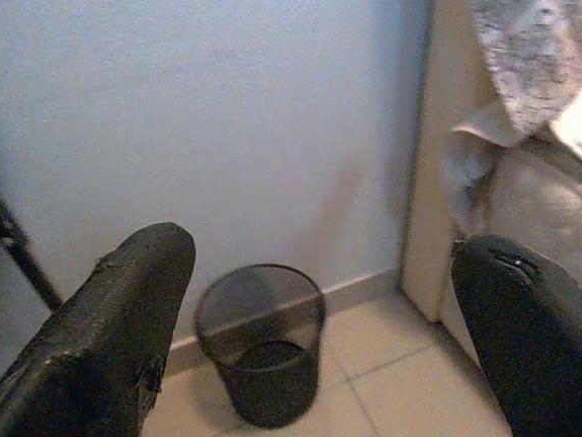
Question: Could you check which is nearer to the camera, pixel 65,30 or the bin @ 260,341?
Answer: pixel 65,30

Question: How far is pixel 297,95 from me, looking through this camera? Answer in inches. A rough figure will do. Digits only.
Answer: 28

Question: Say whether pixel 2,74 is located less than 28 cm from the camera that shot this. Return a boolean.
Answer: false

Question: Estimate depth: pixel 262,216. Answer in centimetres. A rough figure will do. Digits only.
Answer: 81

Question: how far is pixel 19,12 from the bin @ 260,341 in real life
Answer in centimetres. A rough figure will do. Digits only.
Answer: 75

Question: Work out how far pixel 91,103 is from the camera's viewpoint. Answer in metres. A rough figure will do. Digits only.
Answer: 0.60

